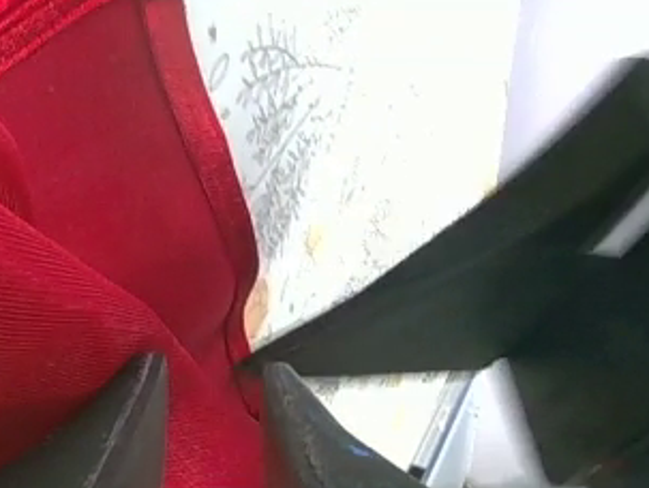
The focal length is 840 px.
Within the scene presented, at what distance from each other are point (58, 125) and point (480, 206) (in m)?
0.099

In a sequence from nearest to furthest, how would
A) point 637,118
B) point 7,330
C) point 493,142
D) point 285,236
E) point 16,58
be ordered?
1. point 7,330
2. point 16,58
3. point 637,118
4. point 285,236
5. point 493,142

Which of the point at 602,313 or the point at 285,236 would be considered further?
the point at 285,236

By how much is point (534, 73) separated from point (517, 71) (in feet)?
0.036

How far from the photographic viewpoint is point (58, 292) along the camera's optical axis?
4.76 inches

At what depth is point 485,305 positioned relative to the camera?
0.209 metres

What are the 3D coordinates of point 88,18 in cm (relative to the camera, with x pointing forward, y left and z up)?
(14.7, 4.2, 4.0)

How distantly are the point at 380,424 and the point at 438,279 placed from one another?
0.887 ft

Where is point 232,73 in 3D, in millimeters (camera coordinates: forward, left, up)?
(209, 23, 42)

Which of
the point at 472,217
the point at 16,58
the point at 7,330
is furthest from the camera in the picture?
the point at 472,217

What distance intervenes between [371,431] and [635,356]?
25.9 centimetres

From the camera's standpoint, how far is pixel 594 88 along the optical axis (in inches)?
22.44

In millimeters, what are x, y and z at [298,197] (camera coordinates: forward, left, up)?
(269, 9, 14)

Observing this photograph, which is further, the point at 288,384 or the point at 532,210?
the point at 532,210

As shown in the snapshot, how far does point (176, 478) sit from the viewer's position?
163mm

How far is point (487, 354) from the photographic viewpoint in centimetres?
23.3

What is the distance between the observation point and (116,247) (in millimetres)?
167

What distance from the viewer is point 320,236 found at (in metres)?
0.295

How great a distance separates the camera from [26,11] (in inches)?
5.23

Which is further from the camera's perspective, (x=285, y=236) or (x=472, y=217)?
(x=285, y=236)

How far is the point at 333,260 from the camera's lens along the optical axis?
31.3cm

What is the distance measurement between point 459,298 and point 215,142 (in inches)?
2.69

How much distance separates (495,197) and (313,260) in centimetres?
10.9
